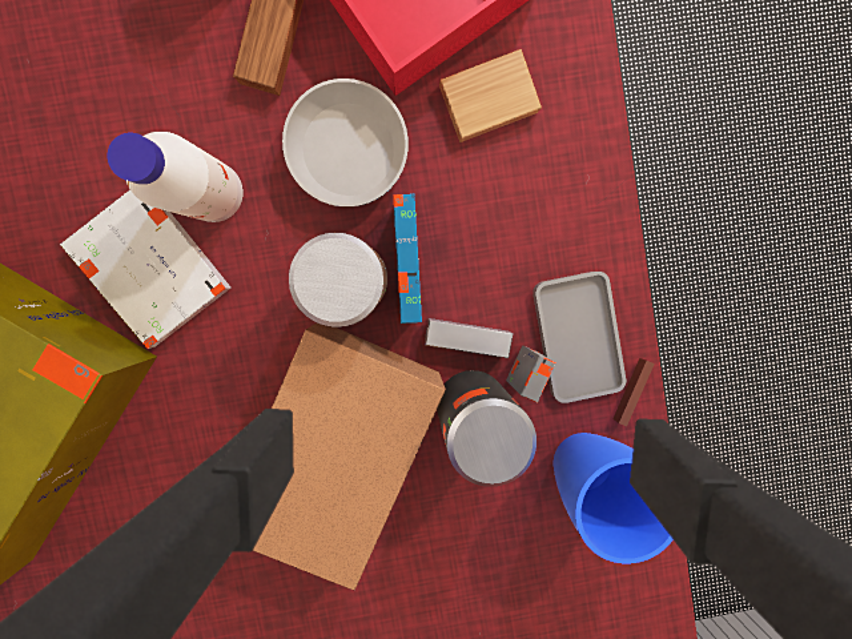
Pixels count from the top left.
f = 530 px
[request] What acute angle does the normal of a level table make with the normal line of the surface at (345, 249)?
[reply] ~0°.
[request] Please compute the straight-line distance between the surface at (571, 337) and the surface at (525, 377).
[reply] ~8 centimeters.
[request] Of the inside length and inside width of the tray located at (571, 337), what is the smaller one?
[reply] ~6 centimeters.
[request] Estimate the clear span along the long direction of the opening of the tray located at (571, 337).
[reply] ~11 centimeters.
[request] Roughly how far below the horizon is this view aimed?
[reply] ~84°.
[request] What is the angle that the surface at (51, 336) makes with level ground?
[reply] ~89°.
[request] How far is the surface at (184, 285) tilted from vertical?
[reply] ~90°.
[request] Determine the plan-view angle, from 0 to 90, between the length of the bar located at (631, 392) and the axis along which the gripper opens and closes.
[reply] ~69°.
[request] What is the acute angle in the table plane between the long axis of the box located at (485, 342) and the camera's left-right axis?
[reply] ~9°.
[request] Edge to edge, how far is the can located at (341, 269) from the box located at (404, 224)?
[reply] ~1 centimeter.
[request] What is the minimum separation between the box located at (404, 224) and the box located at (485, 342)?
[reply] ~1 centimeter.
